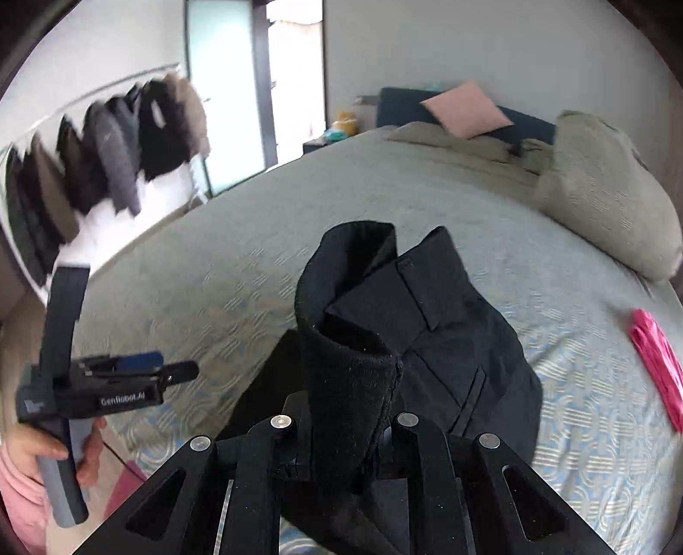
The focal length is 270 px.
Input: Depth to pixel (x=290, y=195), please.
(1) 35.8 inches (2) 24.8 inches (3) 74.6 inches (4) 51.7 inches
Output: 2
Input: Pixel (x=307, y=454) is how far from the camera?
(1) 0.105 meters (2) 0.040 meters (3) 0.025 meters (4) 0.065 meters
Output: 4
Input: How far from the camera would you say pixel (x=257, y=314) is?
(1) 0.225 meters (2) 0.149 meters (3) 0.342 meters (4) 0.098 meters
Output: 3
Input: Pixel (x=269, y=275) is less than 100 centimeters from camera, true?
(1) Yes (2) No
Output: 1
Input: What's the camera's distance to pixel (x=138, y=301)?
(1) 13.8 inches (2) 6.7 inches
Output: 1
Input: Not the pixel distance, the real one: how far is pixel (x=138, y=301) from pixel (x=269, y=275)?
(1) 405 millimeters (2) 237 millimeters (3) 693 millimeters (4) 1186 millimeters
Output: 2
